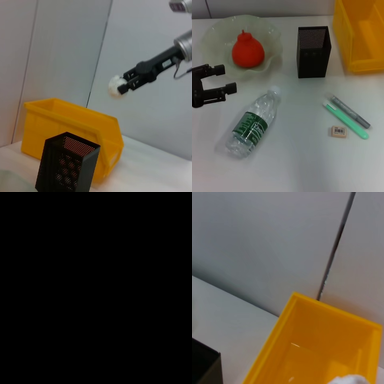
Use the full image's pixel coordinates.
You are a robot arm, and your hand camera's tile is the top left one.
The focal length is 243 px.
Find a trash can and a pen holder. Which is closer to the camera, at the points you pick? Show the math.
Trash can: pixel (70, 127), depth ≈ 50.7 cm
Pen holder: pixel (68, 164), depth ≈ 37.5 cm
Compare the depths: 37.5 < 50.7
Answer: pen holder
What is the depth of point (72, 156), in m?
0.371
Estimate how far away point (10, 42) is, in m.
0.507
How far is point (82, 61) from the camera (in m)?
0.817
